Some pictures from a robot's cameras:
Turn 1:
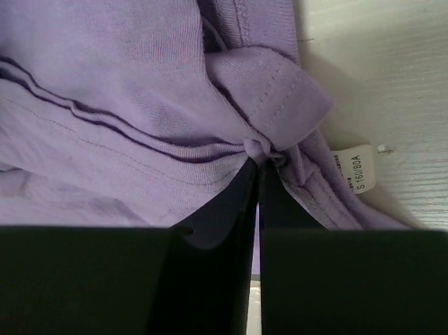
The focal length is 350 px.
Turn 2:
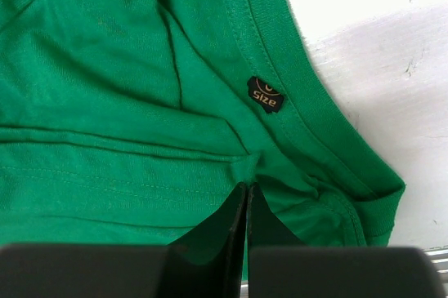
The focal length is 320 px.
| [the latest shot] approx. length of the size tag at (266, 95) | 1.8 cm |
